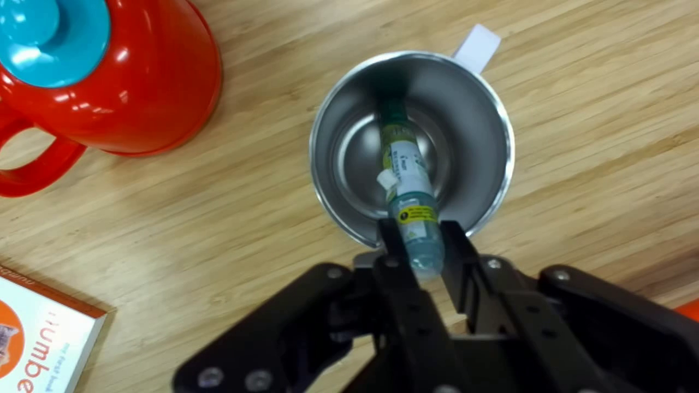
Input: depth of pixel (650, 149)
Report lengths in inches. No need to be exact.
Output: 10
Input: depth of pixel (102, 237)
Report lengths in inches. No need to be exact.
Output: 11
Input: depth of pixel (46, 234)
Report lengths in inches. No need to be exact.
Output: 11
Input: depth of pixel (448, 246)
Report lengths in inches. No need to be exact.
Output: 6
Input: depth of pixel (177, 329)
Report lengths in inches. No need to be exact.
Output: 11
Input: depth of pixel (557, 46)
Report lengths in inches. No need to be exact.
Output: 10
